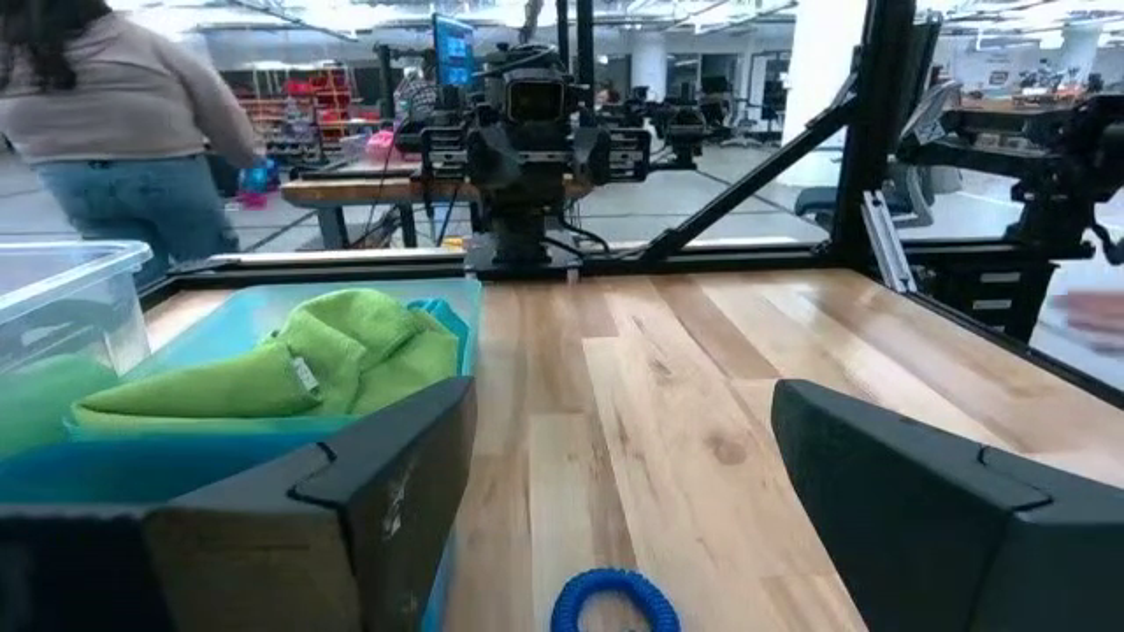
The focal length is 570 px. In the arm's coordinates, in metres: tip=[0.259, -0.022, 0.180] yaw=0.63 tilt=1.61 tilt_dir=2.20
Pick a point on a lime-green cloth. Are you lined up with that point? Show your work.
Lime-green cloth: at (252, 383)
Going straight down, the gripper lands: below the picture
Offset right in the picture ≈ -0.193 m
Offset up in the picture ≈ 0.195 m
Picture right, in the arm's axes = (cos(yaw), sin(yaw)) = (cos(0.63), sin(0.63)) = (0.808, 0.589)
Picture up, in the arm's axes = (-sin(yaw), cos(yaw)) = (-0.589, 0.808)
Move = offset right × picture right + offset up × picture up = -0.193 × (0.808, 0.589) + 0.195 × (-0.589, 0.808) = (-0.271, 0.044) m
Goal = tip + move = (0.259, -0.022) + (-0.271, 0.044) = (-0.012, 0.022) m
Distance to move = √((-0.271)² + 0.044²) = 0.275 m
Lined up (within 0.02 m)? 0.275 ≥ 0.02, so no
